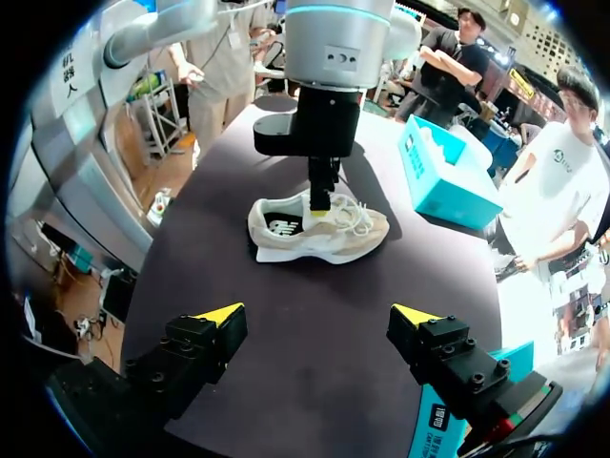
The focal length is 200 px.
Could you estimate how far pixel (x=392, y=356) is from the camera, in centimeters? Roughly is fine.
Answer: Roughly 32 cm
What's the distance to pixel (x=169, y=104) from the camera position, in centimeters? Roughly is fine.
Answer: Roughly 134 cm
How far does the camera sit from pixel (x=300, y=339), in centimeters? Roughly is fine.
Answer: Roughly 32 cm
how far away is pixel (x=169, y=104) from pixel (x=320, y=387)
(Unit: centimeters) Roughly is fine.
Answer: Roughly 253 cm
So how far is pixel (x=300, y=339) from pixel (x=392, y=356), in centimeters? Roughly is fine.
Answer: Roughly 18 cm
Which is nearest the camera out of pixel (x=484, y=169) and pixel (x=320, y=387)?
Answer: Pixel (x=320, y=387)
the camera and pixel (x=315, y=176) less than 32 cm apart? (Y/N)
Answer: Y
